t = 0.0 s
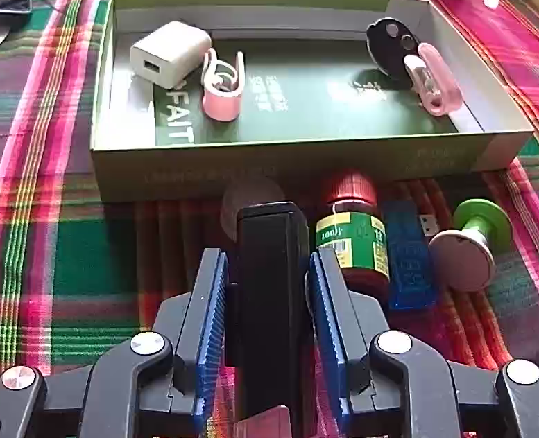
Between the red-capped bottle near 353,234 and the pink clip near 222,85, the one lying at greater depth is the pink clip.
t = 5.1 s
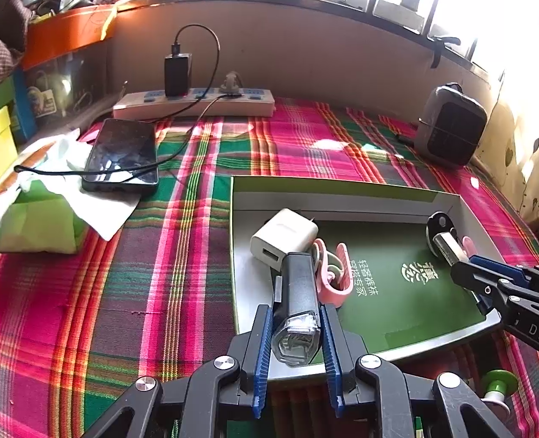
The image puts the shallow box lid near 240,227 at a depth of 20.3 centimetres.
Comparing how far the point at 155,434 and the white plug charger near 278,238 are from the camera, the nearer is the point at 155,434.
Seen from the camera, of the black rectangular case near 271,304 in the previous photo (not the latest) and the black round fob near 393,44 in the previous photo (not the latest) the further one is the black round fob.
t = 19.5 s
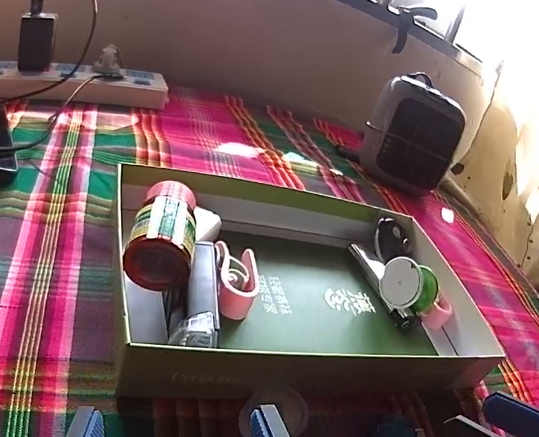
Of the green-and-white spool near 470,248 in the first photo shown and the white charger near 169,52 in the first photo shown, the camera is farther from the white charger.
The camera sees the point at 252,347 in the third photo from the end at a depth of 10.7 centimetres.
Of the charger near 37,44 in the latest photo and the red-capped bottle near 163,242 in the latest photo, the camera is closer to the red-capped bottle.
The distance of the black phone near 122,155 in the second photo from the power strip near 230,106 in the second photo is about 18.8 centimetres.
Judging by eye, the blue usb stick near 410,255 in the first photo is 18.0 centimetres from the camera.
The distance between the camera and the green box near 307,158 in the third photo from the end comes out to 18.6 centimetres.
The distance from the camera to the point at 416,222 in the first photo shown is 19.0 centimetres.
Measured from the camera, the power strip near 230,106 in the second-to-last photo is 36.3 centimetres away.
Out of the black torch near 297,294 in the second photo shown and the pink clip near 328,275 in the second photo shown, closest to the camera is the black torch.
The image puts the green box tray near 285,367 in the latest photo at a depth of 16.9 centimetres.
